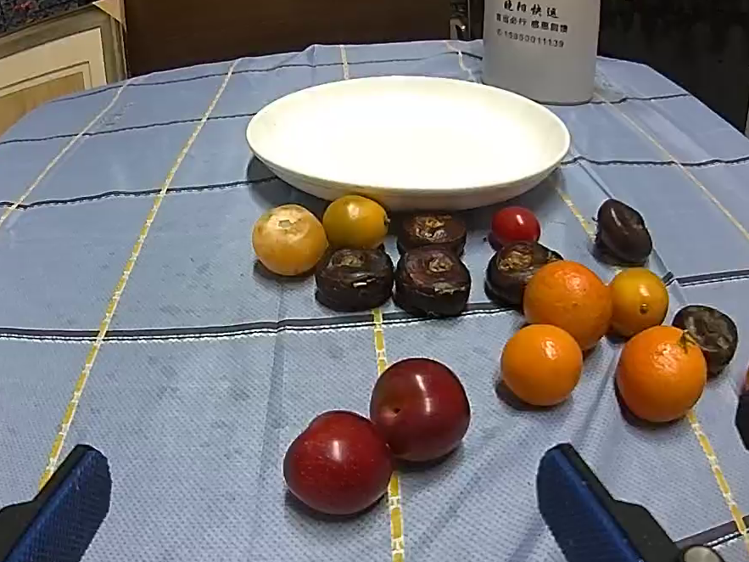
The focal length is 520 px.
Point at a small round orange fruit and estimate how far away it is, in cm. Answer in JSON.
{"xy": [662, 368], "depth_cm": 19.0}
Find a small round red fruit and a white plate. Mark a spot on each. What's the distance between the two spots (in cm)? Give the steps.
Small round red fruit: pixel (337, 468), depth ≈ 17.3 cm
White plate: pixel (412, 143), depth ≈ 42.4 cm
Offset in the image plane ≈ 20.6 cm
Depth offset = 42.4 − 17.3 = 25.1 cm
Distance = √(offset in the image plane² + depth offset²) = √(20.6² + 25.1²) = 32.5 cm
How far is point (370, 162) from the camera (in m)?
0.399
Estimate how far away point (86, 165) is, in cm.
46.8
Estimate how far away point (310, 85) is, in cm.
58.7
